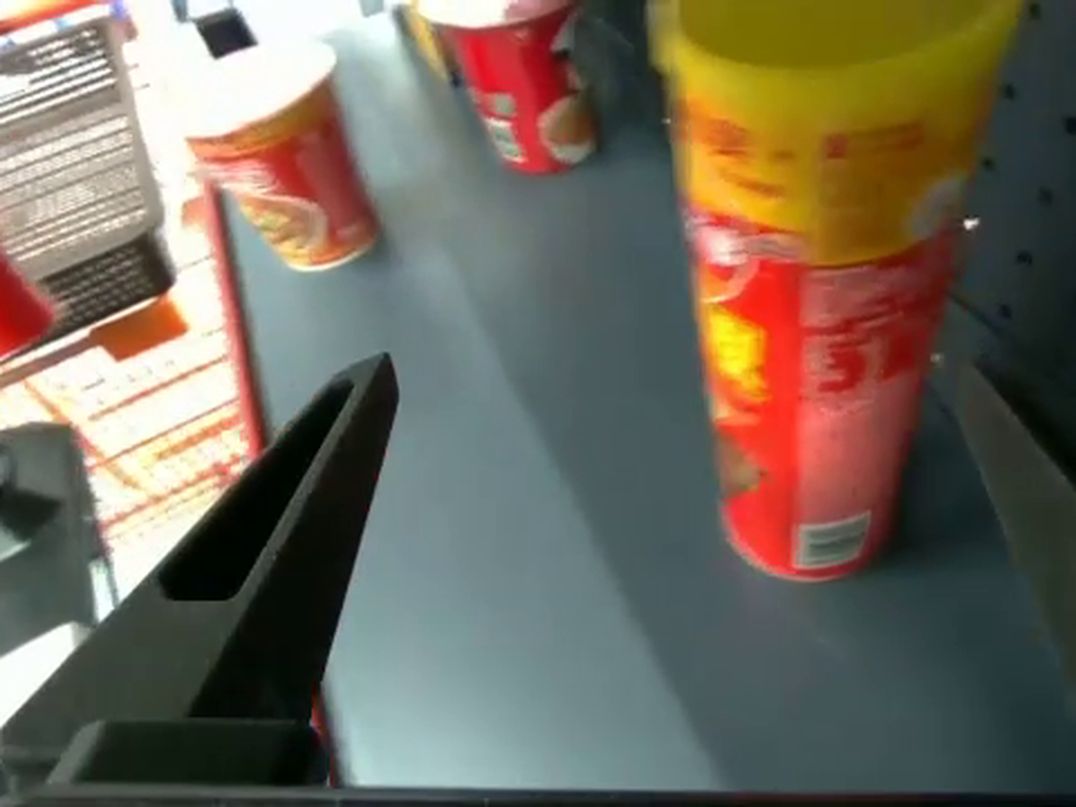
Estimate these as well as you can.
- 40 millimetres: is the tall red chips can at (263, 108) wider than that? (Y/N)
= Y
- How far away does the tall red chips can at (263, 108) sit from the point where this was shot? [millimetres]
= 371
